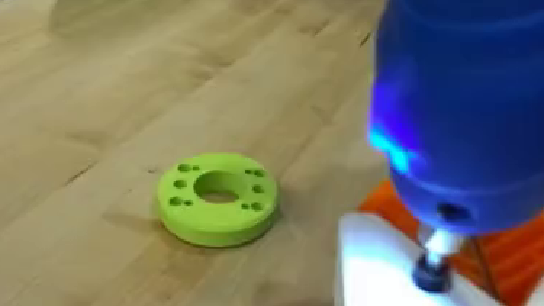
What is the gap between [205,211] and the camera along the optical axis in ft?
1.210

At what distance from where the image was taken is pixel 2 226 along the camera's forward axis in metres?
0.373

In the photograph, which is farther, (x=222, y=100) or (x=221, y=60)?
(x=221, y=60)

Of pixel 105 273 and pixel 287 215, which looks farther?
pixel 287 215

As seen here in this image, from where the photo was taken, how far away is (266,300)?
0.335 meters

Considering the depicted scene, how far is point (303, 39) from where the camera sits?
65.3 cm

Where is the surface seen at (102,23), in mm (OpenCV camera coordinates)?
(-199, -153, 641)

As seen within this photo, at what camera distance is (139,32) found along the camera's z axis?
0.628 metres

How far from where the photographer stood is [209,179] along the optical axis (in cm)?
40.5

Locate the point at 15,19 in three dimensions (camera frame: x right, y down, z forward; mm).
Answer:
(-291, -153, 628)

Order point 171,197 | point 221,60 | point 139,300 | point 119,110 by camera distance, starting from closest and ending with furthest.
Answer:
point 139,300 < point 171,197 < point 119,110 < point 221,60

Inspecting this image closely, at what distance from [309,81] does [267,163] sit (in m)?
0.154

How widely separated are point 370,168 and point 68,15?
421mm

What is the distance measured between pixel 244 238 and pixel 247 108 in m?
0.182

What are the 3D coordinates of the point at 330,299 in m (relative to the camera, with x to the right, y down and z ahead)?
(0.038, 0.094, 0.338)

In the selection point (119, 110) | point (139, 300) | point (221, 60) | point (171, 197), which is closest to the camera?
point (139, 300)

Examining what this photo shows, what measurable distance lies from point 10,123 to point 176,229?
0.202 meters

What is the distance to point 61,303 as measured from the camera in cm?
32.6

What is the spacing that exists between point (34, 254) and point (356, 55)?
0.417m

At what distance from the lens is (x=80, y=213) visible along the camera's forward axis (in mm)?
387

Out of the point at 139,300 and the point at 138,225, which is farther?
the point at 138,225

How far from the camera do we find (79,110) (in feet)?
1.616

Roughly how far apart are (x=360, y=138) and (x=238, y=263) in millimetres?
190
